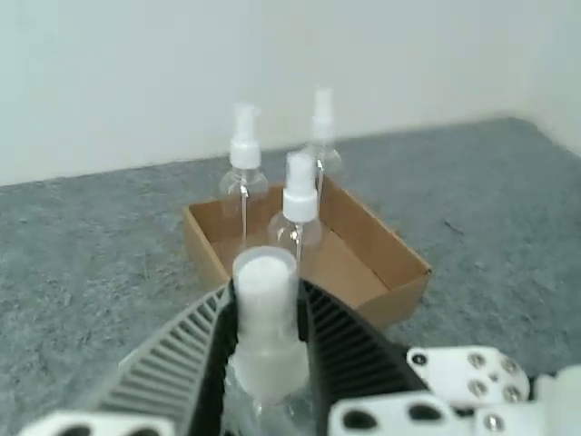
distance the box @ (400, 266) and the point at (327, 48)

They're about 291 millimetres apart.

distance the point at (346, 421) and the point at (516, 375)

They're about 85 millimetres apart.

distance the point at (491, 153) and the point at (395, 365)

They're about 582 millimetres apart.

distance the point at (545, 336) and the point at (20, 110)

They're about 514 millimetres apart.

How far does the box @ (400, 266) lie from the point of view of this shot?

It's 347 millimetres away.

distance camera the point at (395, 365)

91 millimetres, roughly.

